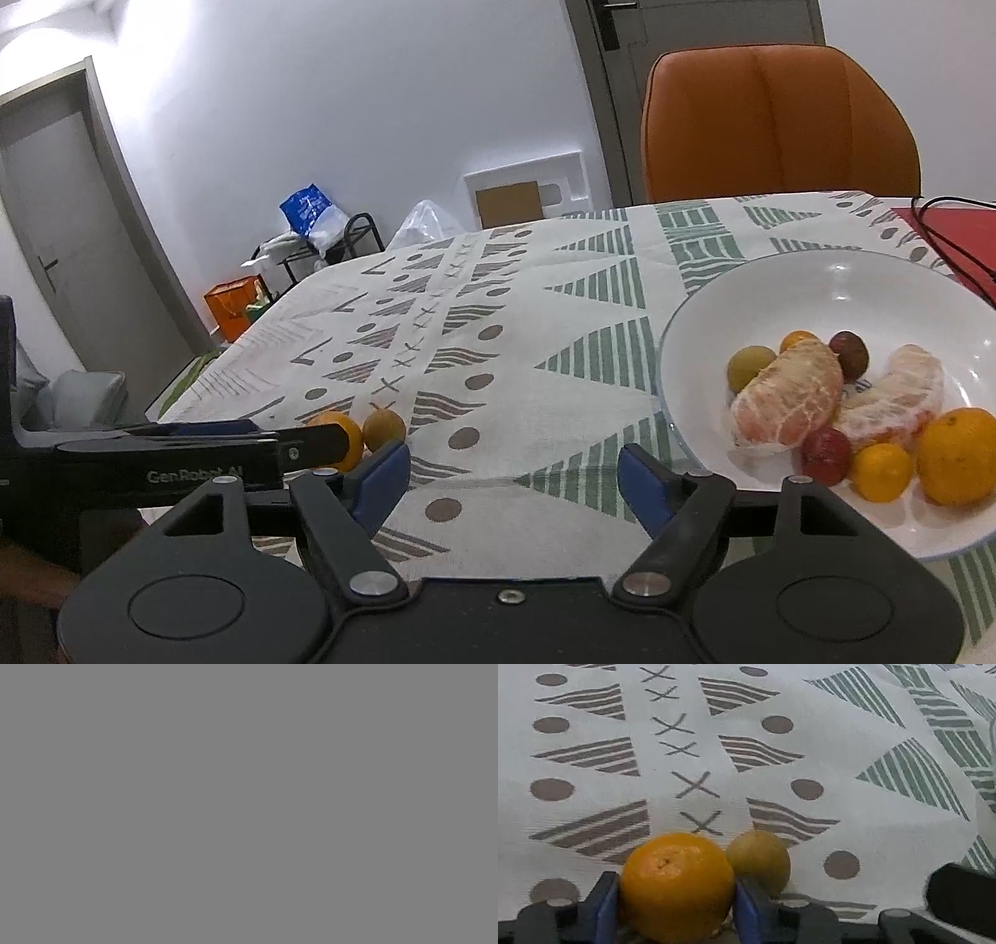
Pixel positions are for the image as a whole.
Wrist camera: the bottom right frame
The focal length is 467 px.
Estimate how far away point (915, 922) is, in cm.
9.1
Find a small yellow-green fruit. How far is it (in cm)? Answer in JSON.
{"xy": [760, 859], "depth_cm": 17.1}
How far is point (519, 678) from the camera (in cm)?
25.6
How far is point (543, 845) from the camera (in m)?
0.17
